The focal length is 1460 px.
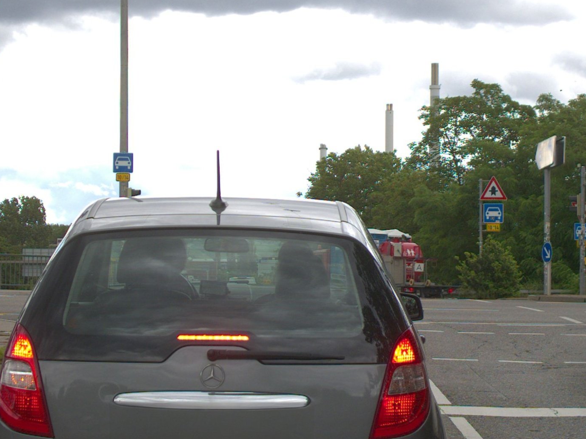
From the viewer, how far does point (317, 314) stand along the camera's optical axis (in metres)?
5.20

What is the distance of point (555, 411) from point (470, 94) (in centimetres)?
6300

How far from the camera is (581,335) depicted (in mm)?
19786

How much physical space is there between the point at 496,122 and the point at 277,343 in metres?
67.3

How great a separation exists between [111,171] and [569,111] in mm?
24254

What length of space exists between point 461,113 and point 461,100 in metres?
2.11

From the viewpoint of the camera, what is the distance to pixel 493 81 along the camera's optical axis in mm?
75261

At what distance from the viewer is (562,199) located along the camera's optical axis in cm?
5372

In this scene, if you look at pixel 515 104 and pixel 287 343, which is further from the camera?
pixel 515 104

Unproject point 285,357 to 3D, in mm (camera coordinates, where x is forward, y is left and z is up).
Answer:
(5259, 25, -494)

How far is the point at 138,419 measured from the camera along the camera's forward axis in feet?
16.7

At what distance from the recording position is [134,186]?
152 ft

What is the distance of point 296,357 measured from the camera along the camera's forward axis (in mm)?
5263

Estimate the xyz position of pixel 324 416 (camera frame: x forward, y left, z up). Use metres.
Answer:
(5.08, -0.11, -0.68)

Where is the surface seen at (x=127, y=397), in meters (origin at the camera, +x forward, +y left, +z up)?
(5.05, 0.57, -0.61)

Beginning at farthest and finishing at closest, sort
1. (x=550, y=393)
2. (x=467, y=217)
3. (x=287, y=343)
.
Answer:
(x=467, y=217) > (x=550, y=393) > (x=287, y=343)

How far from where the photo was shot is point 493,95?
248 feet

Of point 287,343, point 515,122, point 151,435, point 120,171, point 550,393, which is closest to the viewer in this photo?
point 151,435

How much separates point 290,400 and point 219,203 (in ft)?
4.18

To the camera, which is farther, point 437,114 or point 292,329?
point 437,114

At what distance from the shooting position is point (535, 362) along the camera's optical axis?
15789 mm

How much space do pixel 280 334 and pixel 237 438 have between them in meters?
0.40

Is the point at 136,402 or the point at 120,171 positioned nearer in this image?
the point at 136,402
